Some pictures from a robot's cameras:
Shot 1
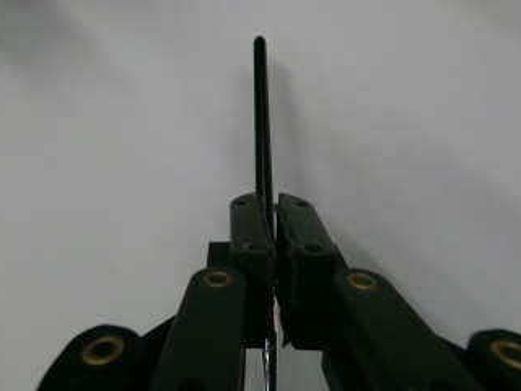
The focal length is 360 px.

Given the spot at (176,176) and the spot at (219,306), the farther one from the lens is the spot at (176,176).
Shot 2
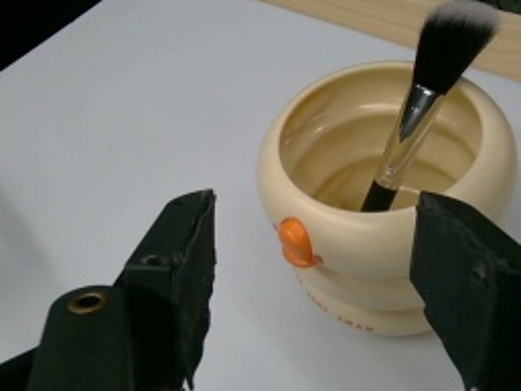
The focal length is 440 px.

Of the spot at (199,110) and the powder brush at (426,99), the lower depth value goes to the powder brush at (426,99).
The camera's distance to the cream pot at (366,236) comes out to 15.1 cm.
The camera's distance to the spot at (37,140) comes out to 41.3 cm.
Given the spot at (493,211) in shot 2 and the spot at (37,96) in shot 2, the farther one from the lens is the spot at (37,96) in shot 2.
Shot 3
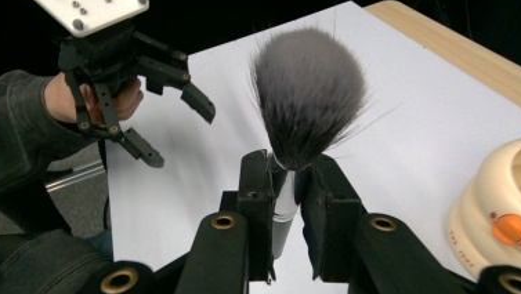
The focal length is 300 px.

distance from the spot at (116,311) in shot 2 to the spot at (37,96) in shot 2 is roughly 46.2 cm
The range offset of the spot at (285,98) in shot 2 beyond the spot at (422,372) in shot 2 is 14.2 cm.
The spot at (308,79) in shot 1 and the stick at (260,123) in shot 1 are 3.8 cm apart.
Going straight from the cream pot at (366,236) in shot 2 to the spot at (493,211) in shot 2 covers 4.7 cm.
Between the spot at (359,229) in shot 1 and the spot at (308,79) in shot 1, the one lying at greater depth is the spot at (308,79) in shot 1.
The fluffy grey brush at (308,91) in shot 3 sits 7.0 cm from the camera.
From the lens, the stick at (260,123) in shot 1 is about 15.2 cm away.
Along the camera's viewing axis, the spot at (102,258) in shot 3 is 35.2 cm out.
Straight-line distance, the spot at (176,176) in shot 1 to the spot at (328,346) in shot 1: 10.4 cm.
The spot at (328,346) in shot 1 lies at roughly 7.5 cm from the camera.
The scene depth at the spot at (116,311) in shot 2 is 6.6 cm.
